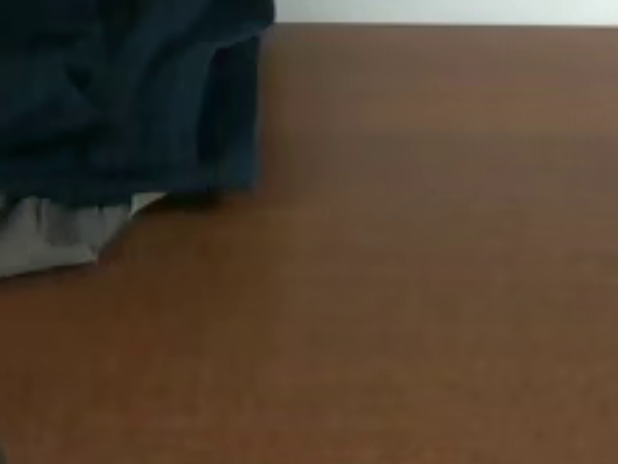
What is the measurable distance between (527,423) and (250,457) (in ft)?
0.316

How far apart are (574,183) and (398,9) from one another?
0.227 meters

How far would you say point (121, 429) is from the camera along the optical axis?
13.36 inches

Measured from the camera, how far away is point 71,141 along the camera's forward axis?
395mm

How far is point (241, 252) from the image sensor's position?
41.7 centimetres

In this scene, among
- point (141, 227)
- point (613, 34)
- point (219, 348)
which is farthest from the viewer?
point (613, 34)

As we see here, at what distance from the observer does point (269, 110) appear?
52.3 centimetres

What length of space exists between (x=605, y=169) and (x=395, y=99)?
133 mm

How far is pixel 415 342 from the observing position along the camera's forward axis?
36.0 centimetres

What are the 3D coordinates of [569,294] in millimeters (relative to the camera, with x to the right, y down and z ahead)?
(109, 27, 374)

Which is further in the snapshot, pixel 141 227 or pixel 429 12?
pixel 429 12

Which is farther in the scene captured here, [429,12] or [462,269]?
[429,12]

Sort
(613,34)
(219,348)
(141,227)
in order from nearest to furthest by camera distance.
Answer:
(219,348), (141,227), (613,34)

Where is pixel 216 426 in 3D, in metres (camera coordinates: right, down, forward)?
(-0.031, 0.067, 0.336)

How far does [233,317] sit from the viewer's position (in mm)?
382

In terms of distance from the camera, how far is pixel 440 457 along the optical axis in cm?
31.5

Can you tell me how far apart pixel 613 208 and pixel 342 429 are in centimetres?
18.1

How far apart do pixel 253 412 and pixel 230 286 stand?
0.073 meters

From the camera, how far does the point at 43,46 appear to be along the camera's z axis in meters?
0.419

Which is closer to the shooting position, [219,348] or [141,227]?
[219,348]

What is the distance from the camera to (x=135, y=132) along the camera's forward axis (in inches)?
15.74

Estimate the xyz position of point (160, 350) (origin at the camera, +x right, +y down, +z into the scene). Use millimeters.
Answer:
(-55, 45, 371)

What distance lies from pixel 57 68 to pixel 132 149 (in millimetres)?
45
